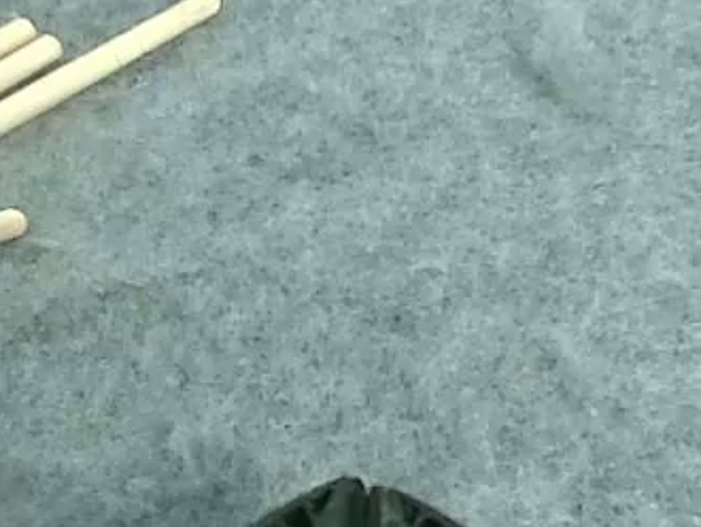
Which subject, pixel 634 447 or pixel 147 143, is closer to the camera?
pixel 634 447

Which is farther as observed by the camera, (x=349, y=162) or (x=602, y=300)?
(x=349, y=162)

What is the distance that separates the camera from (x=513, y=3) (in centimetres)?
20.7

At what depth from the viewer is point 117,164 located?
7.86 inches

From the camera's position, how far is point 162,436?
171 millimetres

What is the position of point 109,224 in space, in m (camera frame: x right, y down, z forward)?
(-0.047, -0.007, 0.193)

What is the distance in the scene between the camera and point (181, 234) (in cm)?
19.0

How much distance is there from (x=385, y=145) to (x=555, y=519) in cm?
8.1

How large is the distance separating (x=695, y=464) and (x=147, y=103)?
13.0 cm

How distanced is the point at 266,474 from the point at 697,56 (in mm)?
120

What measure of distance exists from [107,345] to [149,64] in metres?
0.064

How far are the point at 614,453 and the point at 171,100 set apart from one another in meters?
0.115

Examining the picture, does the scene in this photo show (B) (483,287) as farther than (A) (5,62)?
No

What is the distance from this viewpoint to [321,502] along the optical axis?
12.1cm

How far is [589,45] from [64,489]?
13.4cm

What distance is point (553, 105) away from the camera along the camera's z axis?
0.634 feet

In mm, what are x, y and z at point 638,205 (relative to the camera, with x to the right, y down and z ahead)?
(55, -11, 180)

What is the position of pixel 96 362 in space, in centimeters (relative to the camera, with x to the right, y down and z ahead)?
(-4.6, 1.8, 18.0)

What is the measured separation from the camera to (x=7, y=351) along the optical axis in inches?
7.21

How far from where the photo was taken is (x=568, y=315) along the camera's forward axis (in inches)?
6.76

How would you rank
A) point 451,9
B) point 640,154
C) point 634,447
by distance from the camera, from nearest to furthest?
point 634,447
point 640,154
point 451,9

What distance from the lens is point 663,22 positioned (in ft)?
0.655

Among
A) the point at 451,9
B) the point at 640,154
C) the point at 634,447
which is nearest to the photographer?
the point at 634,447
